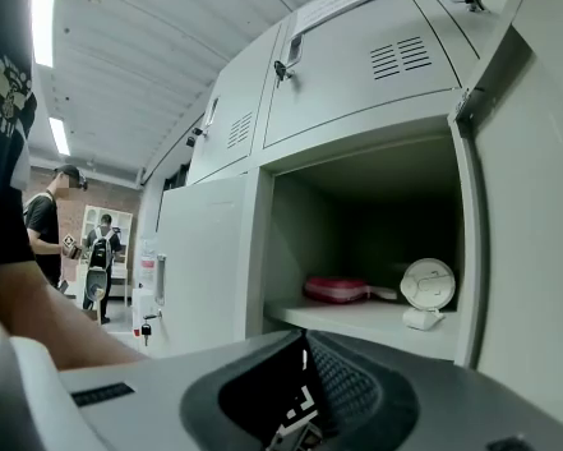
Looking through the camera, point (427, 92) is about 13.4 centimeters away.
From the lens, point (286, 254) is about 35.1 centimeters away.
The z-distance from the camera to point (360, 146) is 19.3 centimeters.
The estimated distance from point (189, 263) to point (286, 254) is 17.9 centimeters.
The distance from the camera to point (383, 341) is 17.3 centimeters.
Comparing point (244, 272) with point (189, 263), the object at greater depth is point (189, 263).
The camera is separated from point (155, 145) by 295.6 centimeters.
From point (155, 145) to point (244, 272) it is 372.7 centimeters.
